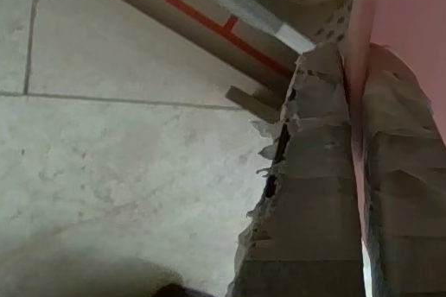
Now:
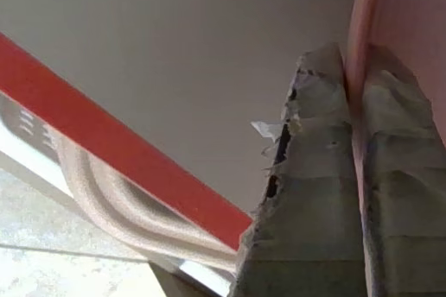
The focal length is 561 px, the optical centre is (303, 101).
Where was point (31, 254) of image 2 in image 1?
[115, 105]
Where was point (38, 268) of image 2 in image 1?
[124, 118]
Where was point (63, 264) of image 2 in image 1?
[145, 113]
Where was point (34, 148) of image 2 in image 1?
out of view
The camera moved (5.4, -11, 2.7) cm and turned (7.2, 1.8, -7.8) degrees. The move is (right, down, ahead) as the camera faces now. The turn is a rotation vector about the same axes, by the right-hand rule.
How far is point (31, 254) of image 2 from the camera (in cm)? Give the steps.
In image 1: (115, 105)
Lens distortion: small
Corrected for the turn = (115, 105) rotated by (-7.2, -1.8, 7.8) degrees = (90, 149)
Disparity in y = 149 - 254 = -105 px
Pixels from centre = 149 - 101 = 48 px
Depth = (focal length * move down - pixels from centre * move ahead) / disparity = (561 * (-11) - 48 * 2.7) / (-105) = (-6171 - 129.6) / (-105) = -6300.6 / (-105) = 60.0 cm
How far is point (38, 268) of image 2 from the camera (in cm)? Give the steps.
In image 1: (124, 118)
Lens distortion: small
Corrected for the turn = (124, 118) rotated by (-7.2, -1.8, 7.8) degrees = (97, 163)
Disparity in y = 163 - 268 = -105 px
Pixels from centre = 163 - 101 = 62 px
Depth = (focal length * move down - pixels from centre * move ahead) / disparity = (561 * (-11) - 62 * 2.7) / (-105) = (-6171 - 167.4) / (-105) = -6338.4 / (-105) = 60.4 cm
